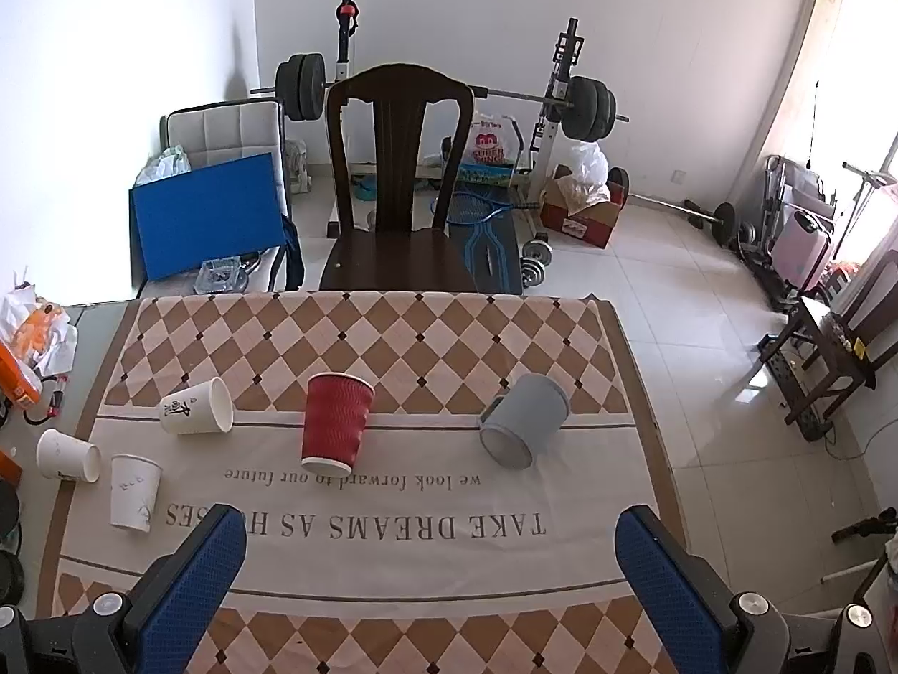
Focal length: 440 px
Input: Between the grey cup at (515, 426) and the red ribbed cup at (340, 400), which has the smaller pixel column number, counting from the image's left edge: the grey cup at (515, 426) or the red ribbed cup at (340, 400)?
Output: the red ribbed cup
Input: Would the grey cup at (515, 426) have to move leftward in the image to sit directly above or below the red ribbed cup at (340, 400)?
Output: yes
